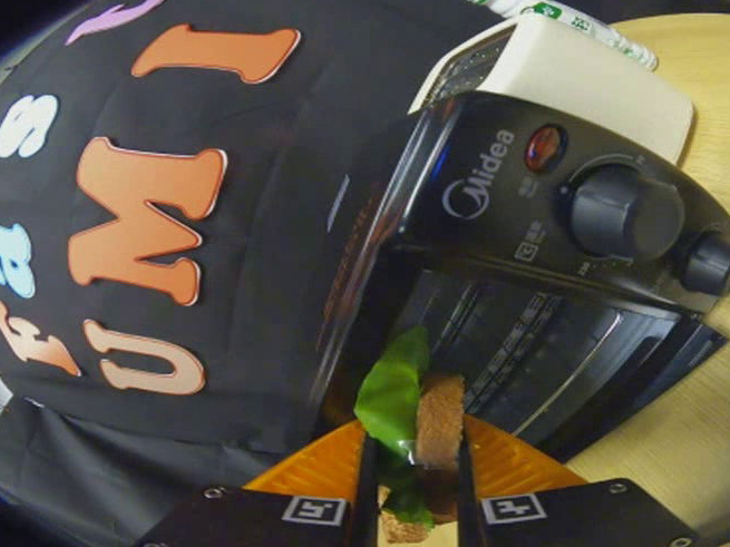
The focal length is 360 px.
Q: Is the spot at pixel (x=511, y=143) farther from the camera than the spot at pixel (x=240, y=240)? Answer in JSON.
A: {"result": false}
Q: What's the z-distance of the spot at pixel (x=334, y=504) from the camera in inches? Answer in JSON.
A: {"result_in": 2.8}
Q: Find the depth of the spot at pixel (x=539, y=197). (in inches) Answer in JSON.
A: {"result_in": 3.9}
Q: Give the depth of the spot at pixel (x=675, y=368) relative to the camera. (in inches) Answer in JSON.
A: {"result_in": 5.7}
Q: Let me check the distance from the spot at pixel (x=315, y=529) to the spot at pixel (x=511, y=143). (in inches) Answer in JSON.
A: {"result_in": 4.9}
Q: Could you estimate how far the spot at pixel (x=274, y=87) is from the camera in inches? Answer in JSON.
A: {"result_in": 17.6}
